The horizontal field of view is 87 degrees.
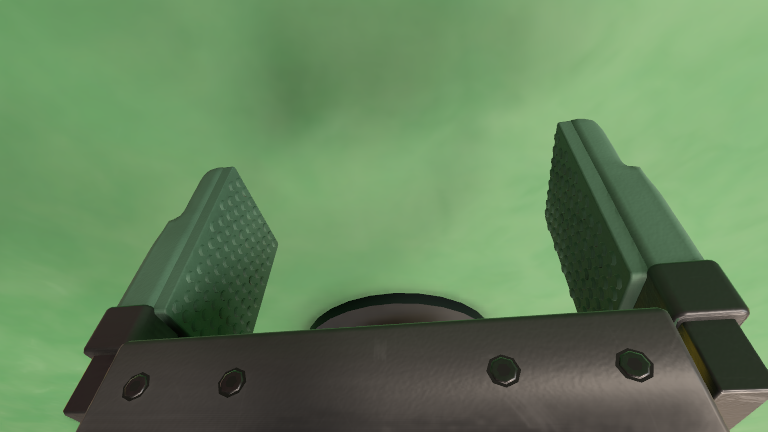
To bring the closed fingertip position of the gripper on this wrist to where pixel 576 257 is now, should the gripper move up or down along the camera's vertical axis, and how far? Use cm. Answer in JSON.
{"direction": "down", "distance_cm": 1.9}

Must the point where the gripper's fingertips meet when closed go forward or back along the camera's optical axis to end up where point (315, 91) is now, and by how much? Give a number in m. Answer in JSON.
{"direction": "forward", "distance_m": 0.031}

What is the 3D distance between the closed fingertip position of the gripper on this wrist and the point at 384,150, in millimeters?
57

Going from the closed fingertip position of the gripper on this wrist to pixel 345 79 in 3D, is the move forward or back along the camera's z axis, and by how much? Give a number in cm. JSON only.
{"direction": "forward", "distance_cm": 2.8}

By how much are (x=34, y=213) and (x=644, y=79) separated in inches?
11.63

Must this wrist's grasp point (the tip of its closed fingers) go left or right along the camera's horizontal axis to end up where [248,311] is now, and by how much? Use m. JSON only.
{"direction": "left", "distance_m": 0.045}

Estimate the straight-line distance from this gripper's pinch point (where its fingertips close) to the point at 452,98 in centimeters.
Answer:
5.8

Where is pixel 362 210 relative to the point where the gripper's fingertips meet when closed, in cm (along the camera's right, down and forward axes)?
(-1.5, 0.5, 8.0)

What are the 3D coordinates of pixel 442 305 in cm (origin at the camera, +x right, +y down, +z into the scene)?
(3.9, 5.9, 26.6)

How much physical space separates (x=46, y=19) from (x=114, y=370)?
138 mm

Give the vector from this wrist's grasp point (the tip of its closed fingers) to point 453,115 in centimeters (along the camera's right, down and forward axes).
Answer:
(2.5, -3.5, 4.0)

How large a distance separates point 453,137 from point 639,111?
7.8cm

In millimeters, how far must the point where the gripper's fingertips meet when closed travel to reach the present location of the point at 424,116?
54

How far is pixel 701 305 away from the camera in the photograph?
0.07 metres

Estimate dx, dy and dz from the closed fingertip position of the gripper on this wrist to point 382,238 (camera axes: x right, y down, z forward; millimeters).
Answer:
(-5, 20, 97)

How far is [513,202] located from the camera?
0.21 meters

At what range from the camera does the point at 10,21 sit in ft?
0.47

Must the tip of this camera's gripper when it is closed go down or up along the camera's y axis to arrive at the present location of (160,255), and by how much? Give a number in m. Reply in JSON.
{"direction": "down", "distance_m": 0.018}

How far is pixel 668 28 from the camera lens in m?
0.14

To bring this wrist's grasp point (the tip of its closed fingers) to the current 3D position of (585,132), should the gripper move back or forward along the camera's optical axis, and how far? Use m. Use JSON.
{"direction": "back", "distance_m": 0.028}
